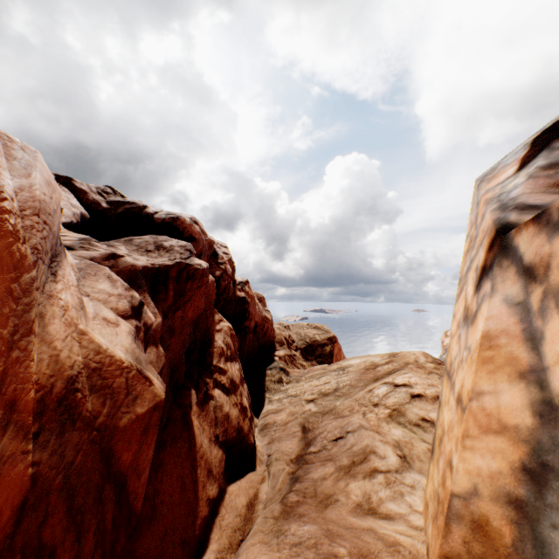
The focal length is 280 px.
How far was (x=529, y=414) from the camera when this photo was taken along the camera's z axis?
3098mm

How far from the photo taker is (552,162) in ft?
18.6

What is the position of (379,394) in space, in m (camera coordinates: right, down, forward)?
(4.25, 4.89, 11.89)

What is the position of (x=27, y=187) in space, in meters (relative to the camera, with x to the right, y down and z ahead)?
(-1.91, -0.70, 2.11)

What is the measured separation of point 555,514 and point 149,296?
8358 mm

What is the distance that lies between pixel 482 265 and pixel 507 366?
244 cm

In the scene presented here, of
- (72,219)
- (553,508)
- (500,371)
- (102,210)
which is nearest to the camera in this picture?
(553,508)

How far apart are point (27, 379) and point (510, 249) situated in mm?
5674

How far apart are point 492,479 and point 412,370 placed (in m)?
10.2

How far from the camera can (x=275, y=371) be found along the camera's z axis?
19.5 m

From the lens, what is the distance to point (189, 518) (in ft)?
21.2

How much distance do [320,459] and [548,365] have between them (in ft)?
25.2

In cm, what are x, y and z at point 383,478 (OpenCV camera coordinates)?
(251, 482, 679)

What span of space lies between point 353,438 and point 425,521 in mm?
3491

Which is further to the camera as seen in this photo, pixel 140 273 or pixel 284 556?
pixel 140 273

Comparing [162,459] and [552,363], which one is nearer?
[552,363]

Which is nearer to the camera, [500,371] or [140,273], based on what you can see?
[500,371]

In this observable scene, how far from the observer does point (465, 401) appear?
4.49 meters

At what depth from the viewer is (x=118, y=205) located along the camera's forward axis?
12.9 metres

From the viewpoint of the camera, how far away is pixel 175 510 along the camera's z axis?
6.22 metres

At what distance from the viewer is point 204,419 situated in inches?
367

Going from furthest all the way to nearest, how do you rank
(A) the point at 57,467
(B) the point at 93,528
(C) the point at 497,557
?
1. (C) the point at 497,557
2. (B) the point at 93,528
3. (A) the point at 57,467

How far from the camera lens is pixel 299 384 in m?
16.9
